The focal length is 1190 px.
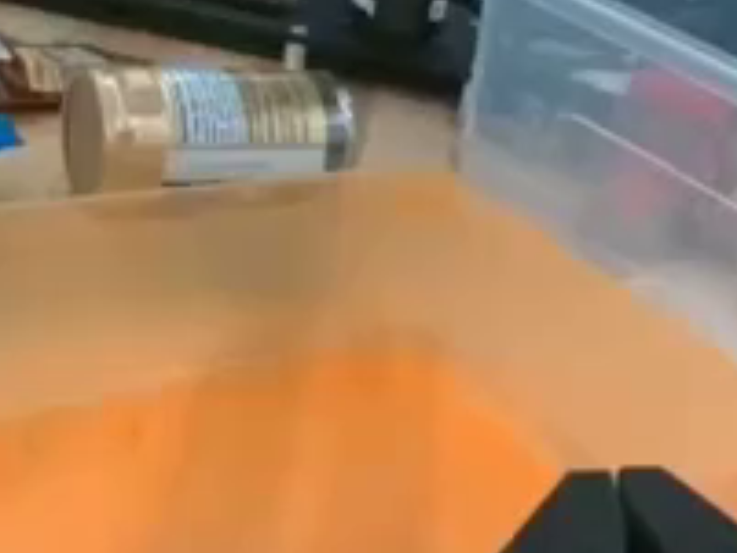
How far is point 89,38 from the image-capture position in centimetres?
70.7

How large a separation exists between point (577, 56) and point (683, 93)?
4.5 cm

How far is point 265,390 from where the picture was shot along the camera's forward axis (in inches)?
16.22

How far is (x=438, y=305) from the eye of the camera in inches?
17.70

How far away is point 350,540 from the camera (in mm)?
349

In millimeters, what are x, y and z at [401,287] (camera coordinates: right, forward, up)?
(14, 451, -4)

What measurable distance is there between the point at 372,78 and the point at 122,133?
0.272m

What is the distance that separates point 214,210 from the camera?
40.1cm

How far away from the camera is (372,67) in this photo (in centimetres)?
72.0

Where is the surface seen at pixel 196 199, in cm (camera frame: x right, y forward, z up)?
(-5.4, 39.4, 2.4)

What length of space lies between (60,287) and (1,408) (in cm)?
4.1

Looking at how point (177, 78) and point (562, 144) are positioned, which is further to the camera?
point (177, 78)

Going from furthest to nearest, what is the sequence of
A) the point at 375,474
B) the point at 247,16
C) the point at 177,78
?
the point at 247,16 > the point at 177,78 > the point at 375,474

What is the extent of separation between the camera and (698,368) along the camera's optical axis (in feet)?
1.122

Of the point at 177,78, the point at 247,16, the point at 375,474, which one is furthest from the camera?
the point at 247,16

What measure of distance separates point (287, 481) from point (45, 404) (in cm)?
8.0

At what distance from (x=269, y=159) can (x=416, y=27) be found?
0.239 m

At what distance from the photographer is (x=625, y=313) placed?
365 mm

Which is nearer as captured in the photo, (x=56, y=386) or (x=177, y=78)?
(x=56, y=386)

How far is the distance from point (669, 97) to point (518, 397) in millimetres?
129

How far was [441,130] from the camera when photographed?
2.218 ft

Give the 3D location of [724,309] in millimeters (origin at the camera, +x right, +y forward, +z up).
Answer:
(107, 345, -10)
